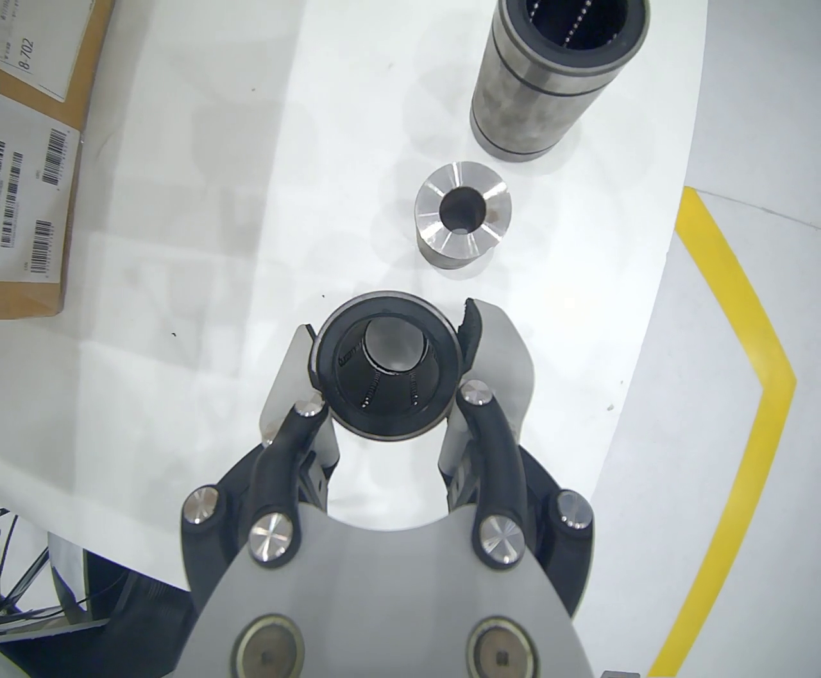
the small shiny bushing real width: 3.8 centimetres
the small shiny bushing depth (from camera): 12.3 centimetres
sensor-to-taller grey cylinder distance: 10.3 centimetres
